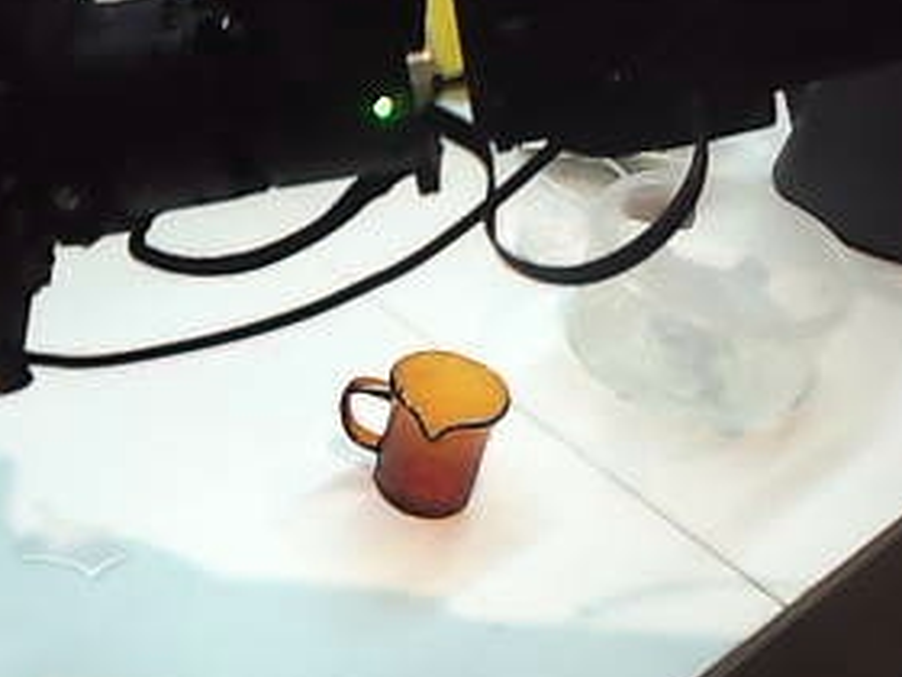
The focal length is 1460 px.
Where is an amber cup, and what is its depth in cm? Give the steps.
Position in the image: (442, 398)
Opposite edges: (384, 495), (444, 353)
Size in the image = √((444 − 384)² + (495 − 353)²) = 154 px
Actual size ≈ 7.5 cm
Distance = focal length × actual size ÷ size in the image = 1460 × 7.5 ÷ 154 = 71.1 cm
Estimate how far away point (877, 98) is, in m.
0.929
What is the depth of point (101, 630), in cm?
61.6
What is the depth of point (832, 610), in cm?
183.8
